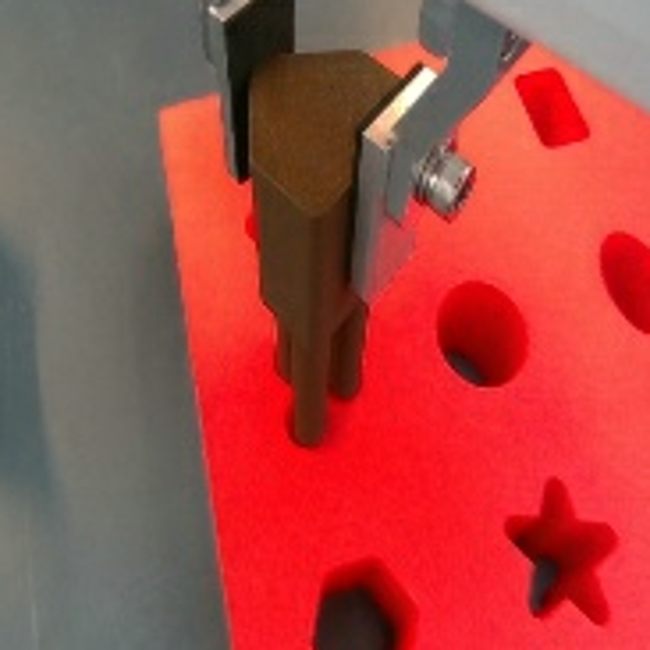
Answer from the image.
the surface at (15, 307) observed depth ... 11 inches
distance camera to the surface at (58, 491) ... 9 inches
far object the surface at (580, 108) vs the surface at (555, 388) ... The surface at (580, 108)
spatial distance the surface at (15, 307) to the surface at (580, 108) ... 11 inches
